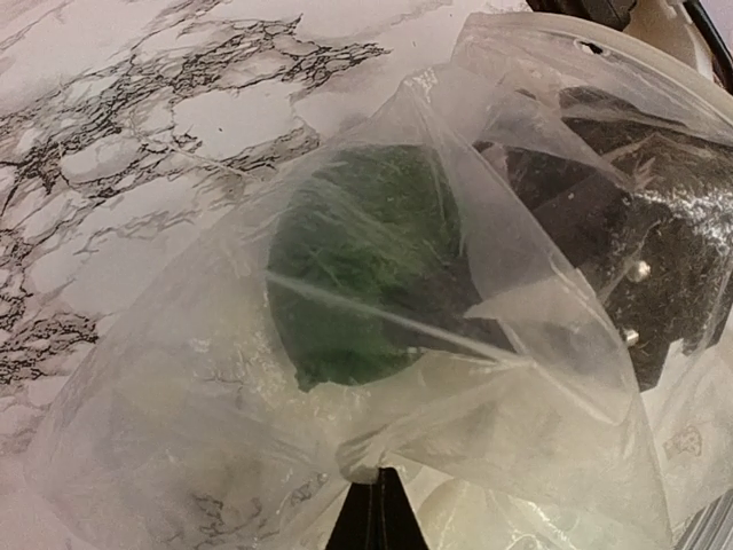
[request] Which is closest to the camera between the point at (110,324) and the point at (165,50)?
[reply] the point at (110,324)
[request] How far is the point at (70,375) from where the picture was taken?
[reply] 11.2 cm
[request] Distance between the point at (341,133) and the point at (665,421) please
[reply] 25.3 cm
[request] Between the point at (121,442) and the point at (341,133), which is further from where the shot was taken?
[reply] the point at (341,133)
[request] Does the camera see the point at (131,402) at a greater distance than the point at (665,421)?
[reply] no
